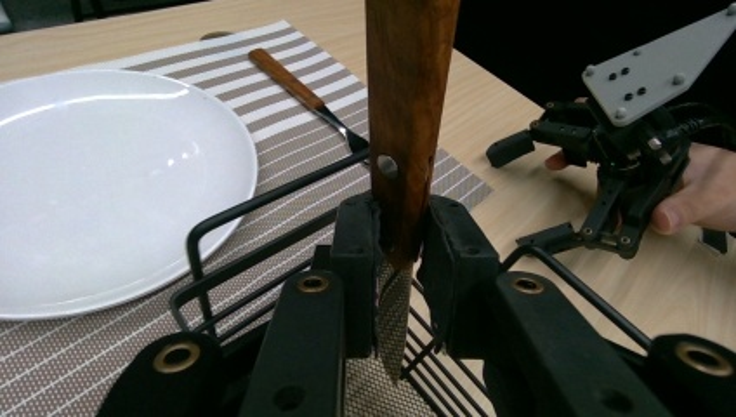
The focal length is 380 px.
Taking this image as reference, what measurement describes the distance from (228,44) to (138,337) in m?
0.295

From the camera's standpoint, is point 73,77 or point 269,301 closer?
point 269,301

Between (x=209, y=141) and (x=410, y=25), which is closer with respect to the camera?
(x=410, y=25)

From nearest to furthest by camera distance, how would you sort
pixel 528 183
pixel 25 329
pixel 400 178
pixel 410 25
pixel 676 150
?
pixel 410 25
pixel 400 178
pixel 25 329
pixel 676 150
pixel 528 183

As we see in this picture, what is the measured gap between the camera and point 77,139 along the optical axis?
0.862ft

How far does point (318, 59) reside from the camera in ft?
1.284

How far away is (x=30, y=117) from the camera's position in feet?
0.863

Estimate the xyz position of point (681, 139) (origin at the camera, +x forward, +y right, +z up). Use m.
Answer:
(0.236, 0.198, 0.044)

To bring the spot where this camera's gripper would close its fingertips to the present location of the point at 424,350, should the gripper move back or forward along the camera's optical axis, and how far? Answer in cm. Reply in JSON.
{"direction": "forward", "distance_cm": 8.8}

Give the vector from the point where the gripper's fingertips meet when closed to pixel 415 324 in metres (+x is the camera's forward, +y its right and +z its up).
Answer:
(0.125, 0.020, -0.065)

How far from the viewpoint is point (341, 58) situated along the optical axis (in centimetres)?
40.3

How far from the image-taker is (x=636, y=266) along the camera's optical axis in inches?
11.96

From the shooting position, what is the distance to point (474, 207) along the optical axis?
12.17 inches

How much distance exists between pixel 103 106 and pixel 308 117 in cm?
15.6

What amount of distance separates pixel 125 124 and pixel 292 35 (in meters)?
0.206

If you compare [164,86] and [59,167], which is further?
[164,86]

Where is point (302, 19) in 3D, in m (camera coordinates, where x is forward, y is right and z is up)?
(0.436, -0.076, 0.220)

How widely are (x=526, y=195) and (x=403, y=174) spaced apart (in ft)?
0.915

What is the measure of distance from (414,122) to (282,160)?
23.5 cm

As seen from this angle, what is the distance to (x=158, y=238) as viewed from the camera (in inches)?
9.12

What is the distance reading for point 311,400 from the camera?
0.047 meters

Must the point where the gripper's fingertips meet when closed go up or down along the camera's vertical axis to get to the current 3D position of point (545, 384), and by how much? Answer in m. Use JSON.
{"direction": "down", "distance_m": 0.017}

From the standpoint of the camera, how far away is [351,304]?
0.077 m

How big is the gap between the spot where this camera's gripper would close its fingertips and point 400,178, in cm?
3.0

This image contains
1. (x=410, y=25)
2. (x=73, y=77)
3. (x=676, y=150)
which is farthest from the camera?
(x=73, y=77)

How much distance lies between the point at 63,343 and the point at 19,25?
1638 millimetres

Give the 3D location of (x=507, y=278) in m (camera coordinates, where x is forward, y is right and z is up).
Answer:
(0.073, 0.027, -0.014)
